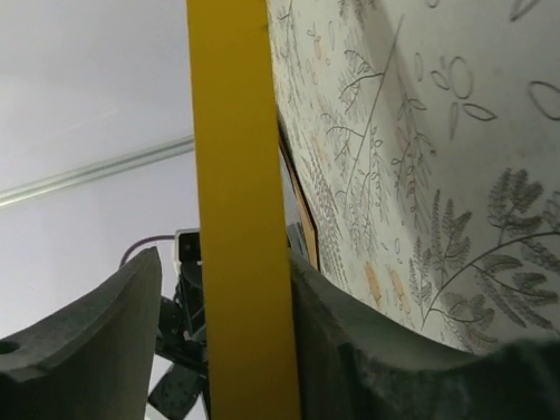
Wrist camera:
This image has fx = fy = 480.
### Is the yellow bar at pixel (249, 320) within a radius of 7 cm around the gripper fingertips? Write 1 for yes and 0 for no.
1

